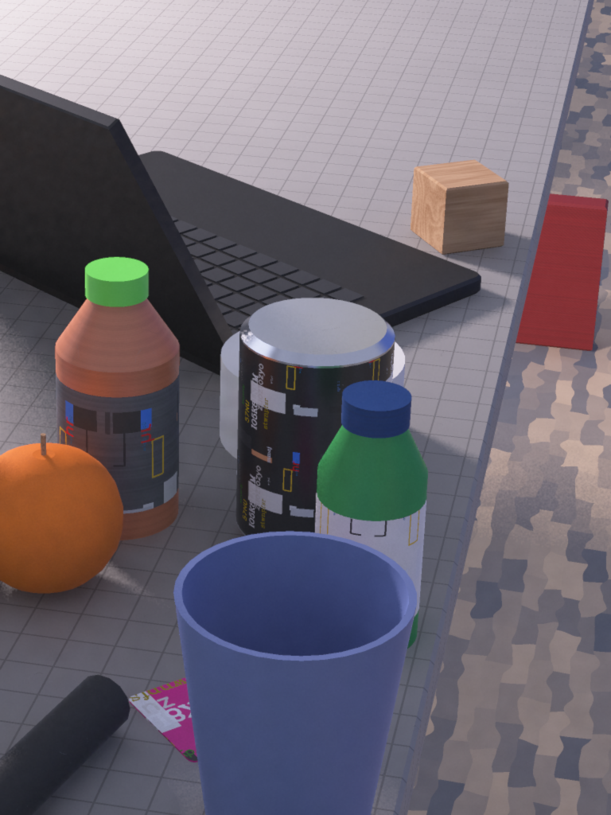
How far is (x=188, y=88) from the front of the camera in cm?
163.0

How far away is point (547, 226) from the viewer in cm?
314.9

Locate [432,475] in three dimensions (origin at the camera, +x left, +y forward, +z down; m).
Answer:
(-0.067, 1.046, 0.036)

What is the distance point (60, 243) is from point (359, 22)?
2.416ft

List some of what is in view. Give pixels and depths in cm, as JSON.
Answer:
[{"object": "cube", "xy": [459, 206], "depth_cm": 131.1}, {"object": "laptop", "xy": [222, 220], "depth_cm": 133.4}]

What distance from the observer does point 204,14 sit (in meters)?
1.833

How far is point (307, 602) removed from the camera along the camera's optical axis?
30.77 inches

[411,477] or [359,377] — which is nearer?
[411,477]

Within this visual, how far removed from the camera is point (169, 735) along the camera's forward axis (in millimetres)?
832

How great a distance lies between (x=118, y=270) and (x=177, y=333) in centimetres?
20.4

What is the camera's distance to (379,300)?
1.221 m

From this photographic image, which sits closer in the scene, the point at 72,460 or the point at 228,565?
the point at 228,565

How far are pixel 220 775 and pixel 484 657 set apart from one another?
1.707 meters

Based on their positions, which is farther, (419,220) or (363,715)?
(419,220)

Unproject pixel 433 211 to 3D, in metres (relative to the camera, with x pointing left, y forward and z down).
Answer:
(-0.086, 1.322, -0.131)

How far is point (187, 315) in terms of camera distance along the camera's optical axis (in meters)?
1.111

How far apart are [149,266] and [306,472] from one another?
0.682 ft

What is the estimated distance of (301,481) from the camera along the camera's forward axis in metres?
0.941
